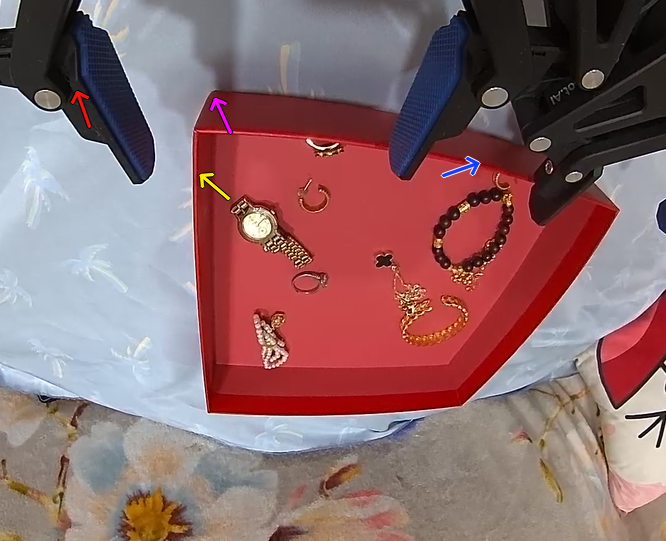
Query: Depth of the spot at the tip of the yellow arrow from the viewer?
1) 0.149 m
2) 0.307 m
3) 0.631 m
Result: 1
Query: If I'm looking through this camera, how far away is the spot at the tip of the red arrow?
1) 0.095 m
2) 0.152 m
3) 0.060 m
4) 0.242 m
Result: 3
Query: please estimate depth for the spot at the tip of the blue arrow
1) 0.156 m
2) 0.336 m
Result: 1
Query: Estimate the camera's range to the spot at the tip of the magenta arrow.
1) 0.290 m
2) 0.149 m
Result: 2
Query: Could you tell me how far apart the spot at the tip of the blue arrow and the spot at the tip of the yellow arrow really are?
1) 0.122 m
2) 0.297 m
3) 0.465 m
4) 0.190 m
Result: 1
